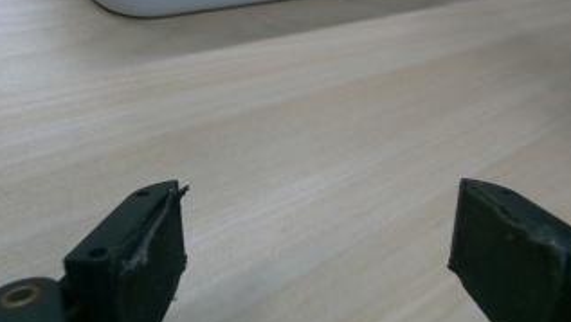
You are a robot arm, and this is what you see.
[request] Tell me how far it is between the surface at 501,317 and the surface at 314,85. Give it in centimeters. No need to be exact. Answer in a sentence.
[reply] Measured in 3D, the distance from the surface at 501,317 to the surface at 314,85 is 16 cm.
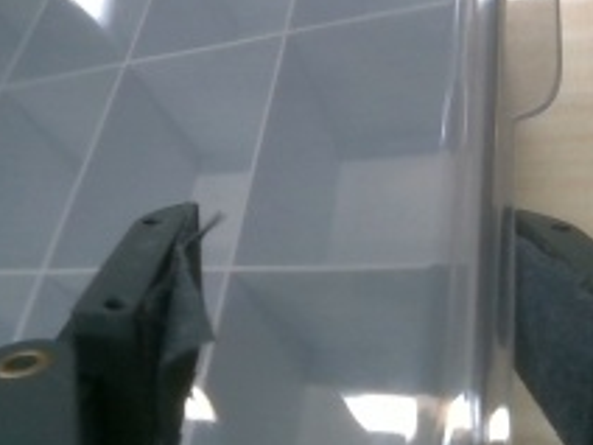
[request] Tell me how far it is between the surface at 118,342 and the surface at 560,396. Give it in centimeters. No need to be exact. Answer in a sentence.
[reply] Measured in 3D, the distance from the surface at 118,342 to the surface at 560,396 is 6 cm.
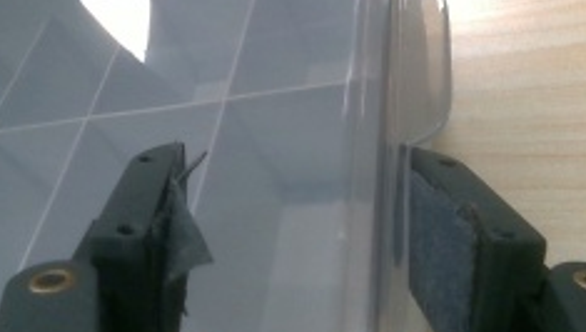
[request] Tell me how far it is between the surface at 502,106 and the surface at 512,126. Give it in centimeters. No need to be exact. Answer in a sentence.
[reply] Measured in 3D, the distance from the surface at 502,106 to the surface at 512,126 is 1 cm.
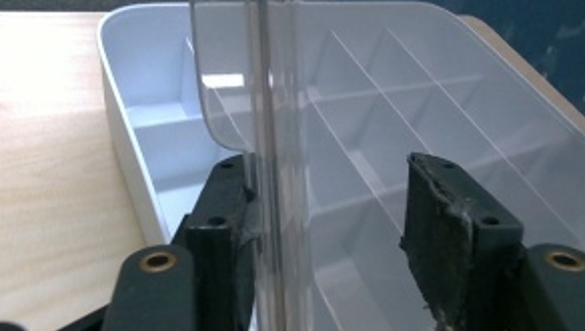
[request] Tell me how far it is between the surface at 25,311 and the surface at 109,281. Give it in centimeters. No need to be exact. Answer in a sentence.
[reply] Measured in 3D, the distance from the surface at 25,311 to the surface at 109,281 is 4 cm.
